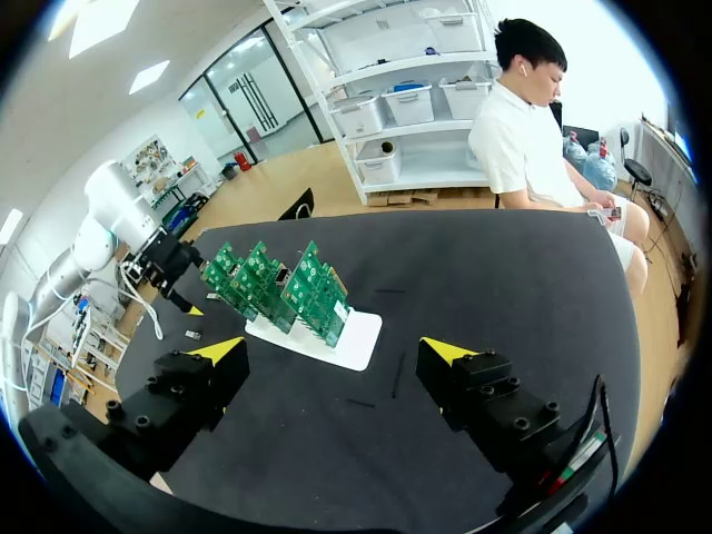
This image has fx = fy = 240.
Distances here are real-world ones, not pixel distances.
From pixel (367, 162) to pixel (343, 220) it is 1.190 m.
When pixel (343, 220) and pixel (367, 162) are compared by distance to the camera, the closer is pixel (343, 220).
The camera's distance to pixel (536, 230) comes out to 0.283 m.
Of pixel (225, 112) and pixel (383, 204), the lower depth value goes to pixel (383, 204).
The photo places pixel (233, 267) at a depth of 0.307 m.
Pixel (441, 278) appears at a camera distance of 0.308 m.
